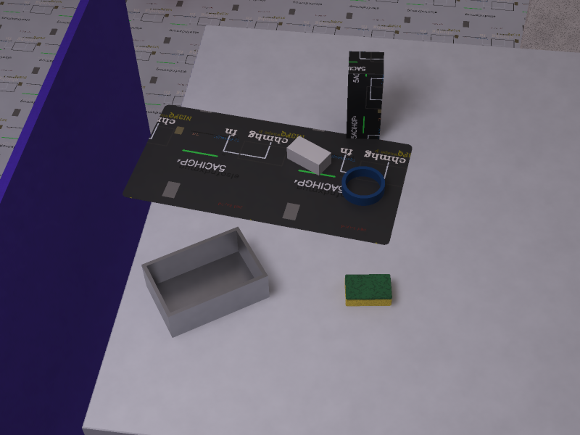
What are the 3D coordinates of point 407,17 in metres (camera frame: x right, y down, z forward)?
(0.426, -0.729, 3.518)

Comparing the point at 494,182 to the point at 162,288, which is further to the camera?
the point at 494,182

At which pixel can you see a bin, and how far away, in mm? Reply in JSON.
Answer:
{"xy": [206, 281], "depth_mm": 1917}

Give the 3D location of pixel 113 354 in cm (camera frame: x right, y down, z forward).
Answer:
(-33.2, 25.8, 181.7)

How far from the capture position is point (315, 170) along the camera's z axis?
209.0cm

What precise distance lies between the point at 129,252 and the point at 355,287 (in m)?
0.994

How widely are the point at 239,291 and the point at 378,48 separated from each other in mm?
825

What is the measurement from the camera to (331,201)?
80.62 inches

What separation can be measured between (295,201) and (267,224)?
0.084 metres

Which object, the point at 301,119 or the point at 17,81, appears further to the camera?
the point at 17,81

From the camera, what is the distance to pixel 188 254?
189.7cm

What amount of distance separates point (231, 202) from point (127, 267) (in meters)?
0.722

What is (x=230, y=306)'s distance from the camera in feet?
6.082

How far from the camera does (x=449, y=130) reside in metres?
2.175

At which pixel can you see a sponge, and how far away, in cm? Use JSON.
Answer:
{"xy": [368, 290], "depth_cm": 186.3}

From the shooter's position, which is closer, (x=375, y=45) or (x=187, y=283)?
(x=187, y=283)

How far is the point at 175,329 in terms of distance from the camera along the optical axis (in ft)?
5.982

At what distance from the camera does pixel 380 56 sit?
2048 mm

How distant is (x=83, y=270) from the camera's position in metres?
2.296
